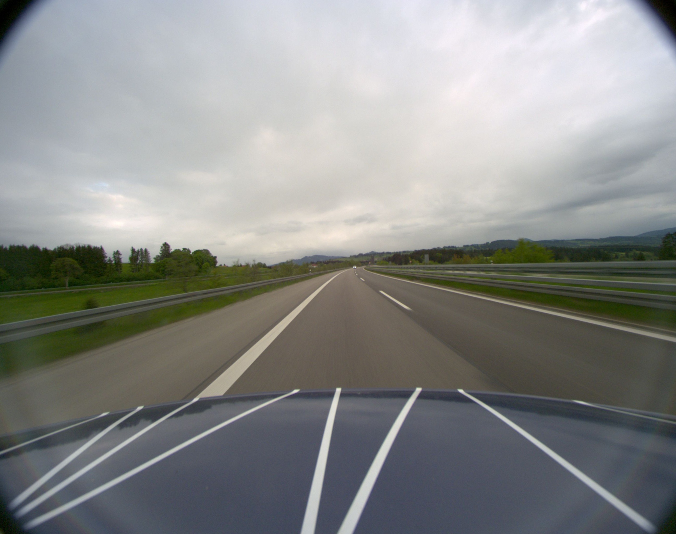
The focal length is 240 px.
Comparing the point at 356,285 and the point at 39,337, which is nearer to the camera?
the point at 39,337

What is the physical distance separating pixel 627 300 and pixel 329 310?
8.21 meters

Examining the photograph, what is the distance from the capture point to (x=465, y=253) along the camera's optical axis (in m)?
67.8

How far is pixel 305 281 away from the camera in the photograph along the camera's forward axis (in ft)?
90.7

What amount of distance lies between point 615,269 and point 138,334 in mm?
15421

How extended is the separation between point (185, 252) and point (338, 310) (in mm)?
26017

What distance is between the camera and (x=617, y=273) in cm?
837

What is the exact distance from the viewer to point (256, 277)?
33422mm

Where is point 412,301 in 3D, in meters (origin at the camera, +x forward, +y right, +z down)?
(10.18, 3.12, 1.37)

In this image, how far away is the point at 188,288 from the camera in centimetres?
2680

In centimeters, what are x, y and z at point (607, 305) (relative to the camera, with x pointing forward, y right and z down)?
(639, 721, 96)

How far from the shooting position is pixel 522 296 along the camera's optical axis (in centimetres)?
889

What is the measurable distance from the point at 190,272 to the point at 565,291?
32.2m

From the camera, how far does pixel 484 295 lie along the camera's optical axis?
36.0 ft

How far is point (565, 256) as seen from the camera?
112 ft

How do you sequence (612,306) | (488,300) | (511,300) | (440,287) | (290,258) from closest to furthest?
(612,306)
(511,300)
(488,300)
(440,287)
(290,258)

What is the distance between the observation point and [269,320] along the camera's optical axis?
24.7ft

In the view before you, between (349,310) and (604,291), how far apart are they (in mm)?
7826

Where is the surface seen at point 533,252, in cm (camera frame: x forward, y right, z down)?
(4203, 3439, -305)

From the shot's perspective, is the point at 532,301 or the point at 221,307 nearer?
the point at 532,301

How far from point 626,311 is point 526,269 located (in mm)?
7551

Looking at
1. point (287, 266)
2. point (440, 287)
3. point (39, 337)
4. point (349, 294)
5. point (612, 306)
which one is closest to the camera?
point (39, 337)
